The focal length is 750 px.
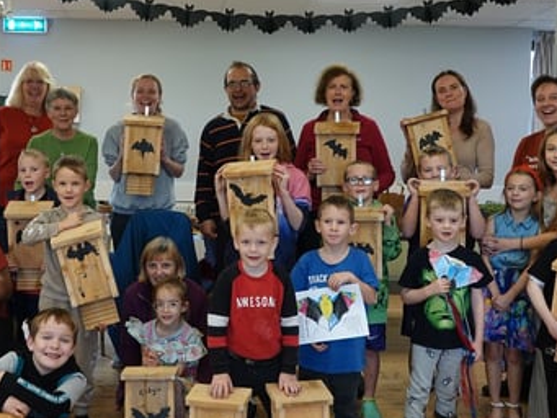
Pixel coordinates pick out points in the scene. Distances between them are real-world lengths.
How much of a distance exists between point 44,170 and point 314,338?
1.54 metres

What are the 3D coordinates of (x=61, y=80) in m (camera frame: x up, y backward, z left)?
(1.29, -7.27, 2.19)

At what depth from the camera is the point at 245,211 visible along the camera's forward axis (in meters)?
3.05

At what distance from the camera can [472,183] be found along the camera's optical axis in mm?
3410

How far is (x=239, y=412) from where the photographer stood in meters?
2.66

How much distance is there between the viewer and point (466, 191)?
3345 mm

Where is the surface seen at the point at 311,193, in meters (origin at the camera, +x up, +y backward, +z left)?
(0.08, -3.67, -0.15)

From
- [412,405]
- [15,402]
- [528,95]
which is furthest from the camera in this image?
[528,95]

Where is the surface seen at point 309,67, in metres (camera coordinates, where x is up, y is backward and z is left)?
(1.45, -7.63, -0.31)

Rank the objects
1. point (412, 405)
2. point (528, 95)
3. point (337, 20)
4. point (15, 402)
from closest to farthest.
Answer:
point (15, 402) → point (412, 405) → point (337, 20) → point (528, 95)

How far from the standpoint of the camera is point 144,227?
364cm

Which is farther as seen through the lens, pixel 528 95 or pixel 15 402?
pixel 528 95

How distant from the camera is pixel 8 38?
284 inches

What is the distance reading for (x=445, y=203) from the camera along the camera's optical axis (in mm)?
3166

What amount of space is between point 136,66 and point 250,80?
3.86m

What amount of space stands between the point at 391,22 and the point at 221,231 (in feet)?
6.45

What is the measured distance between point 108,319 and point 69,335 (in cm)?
41

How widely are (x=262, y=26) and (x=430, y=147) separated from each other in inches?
69.0

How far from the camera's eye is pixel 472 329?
3.29m

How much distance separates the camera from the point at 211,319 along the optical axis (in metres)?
2.84

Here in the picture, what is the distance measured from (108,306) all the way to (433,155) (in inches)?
63.5

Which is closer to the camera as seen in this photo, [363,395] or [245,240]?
[245,240]

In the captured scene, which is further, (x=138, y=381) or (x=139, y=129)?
(x=139, y=129)
